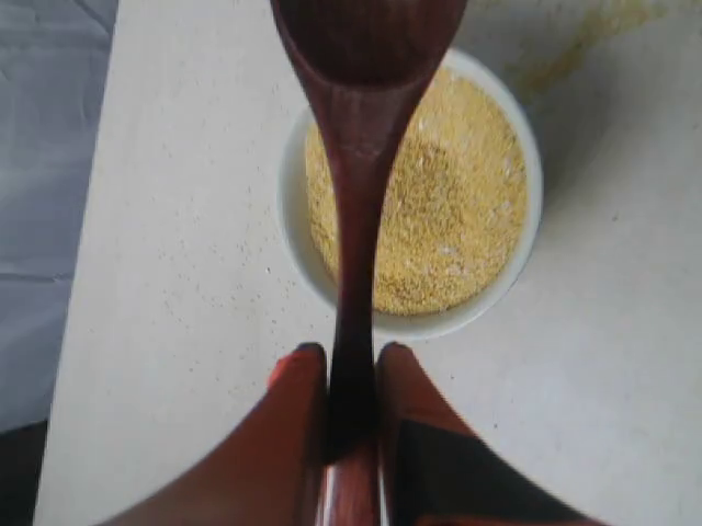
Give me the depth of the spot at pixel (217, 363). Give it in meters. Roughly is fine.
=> 0.37 meters.
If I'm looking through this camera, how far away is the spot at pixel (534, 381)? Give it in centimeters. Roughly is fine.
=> The camera is 25 centimeters from the spot at pixel (534, 381).
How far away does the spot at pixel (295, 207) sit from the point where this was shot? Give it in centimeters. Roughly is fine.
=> Estimated at 26 centimeters.
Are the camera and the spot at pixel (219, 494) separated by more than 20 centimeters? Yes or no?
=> No
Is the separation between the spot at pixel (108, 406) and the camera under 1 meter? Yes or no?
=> Yes
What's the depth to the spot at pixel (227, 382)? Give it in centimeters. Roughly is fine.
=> About 37 centimeters.
